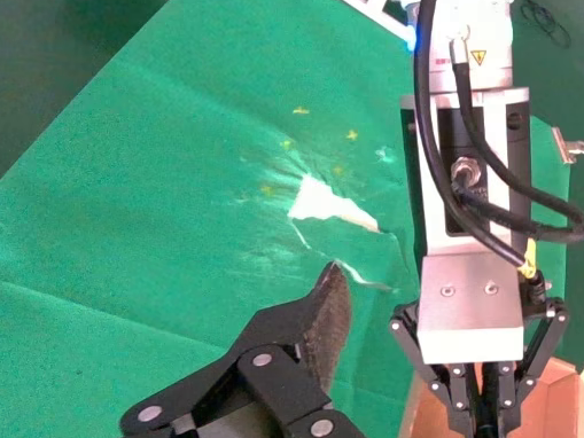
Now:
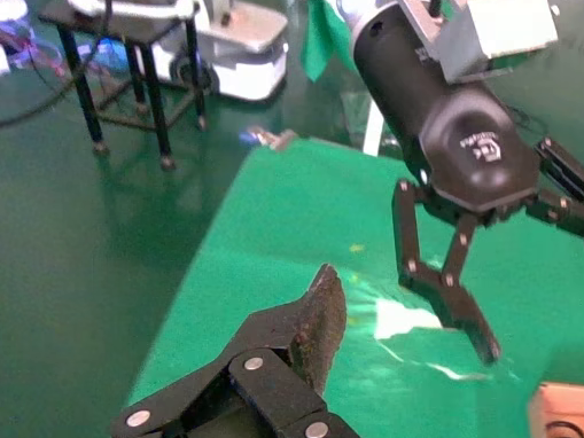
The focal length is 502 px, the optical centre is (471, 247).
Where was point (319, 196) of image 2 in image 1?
[276, 36]
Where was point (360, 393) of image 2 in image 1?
[252, 270]
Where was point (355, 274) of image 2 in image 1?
[288, 140]
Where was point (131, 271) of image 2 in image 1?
[72, 49]
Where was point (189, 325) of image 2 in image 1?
[74, 138]
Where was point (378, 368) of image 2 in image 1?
[280, 249]
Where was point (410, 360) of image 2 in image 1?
[317, 249]
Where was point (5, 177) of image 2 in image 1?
out of view
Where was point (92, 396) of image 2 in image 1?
[0, 172]
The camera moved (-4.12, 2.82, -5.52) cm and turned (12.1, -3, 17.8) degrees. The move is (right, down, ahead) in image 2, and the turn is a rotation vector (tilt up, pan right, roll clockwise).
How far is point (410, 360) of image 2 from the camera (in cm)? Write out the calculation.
Match in image 1: (317, 249)
Lens distortion: small
Corrected for the turn = (317, 249) rotated by (-12.1, 3, -17.8) degrees = (365, 399)
Shift in x = 365 − 410 = -45 px
Pixels from centre = 365 − 471 = -106 px
Depth = (focal length × move right − pixels from centre × move ahead) ÷ shift = (502 × (-4.12) − (-106) × (-5.52)) ÷ (-45) = (-2068.24 − 585.12) ÷ (-45) = -2653.36 ÷ (-45) = 59.0 cm
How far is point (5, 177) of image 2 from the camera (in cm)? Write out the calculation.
Match in image 1: out of view, so can't triangulate
Depth ≈ 148.4 cm
